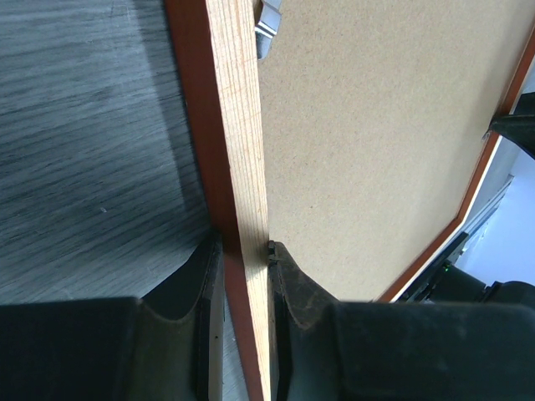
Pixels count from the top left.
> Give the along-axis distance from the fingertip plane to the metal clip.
1.2 inches
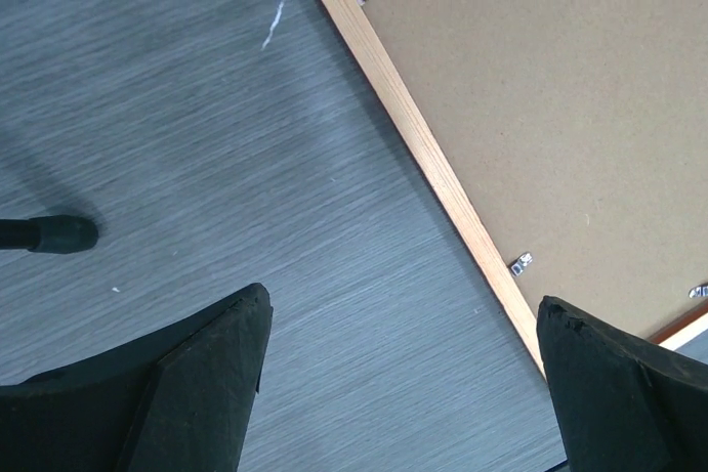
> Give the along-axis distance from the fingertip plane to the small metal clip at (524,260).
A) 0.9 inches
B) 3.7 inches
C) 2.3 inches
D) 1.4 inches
B
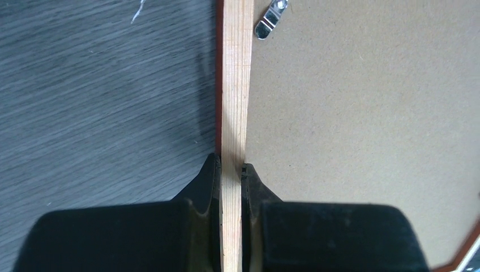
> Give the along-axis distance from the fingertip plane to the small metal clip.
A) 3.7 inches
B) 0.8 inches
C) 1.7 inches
C
